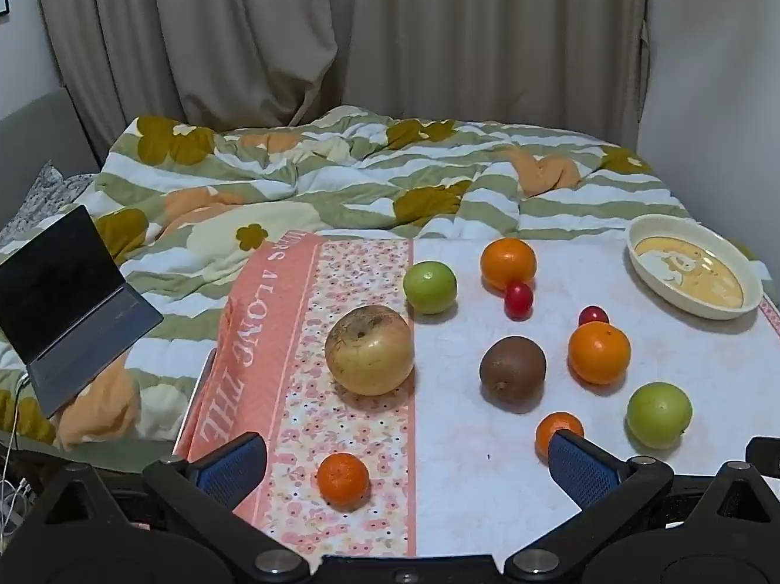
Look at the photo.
If the image were wrongly displayed as its mirror image, which way would one look from the kiwi to find the open laptop, right or left?
A. left
B. right
B. right
If a cloth is pulled across the picture starting from the right edge, which gets covered first: the yellow apple or the open laptop?
A. the open laptop
B. the yellow apple
B. the yellow apple
If I poke the kiwi on its right side, will it slide toward the centre of the photo?
A. yes
B. no
A. yes
With focus locked on the yellow apple, does the open laptop sit behind the focus or in front of the focus?
A. in front of the focus
B. behind the focus
B. behind the focus
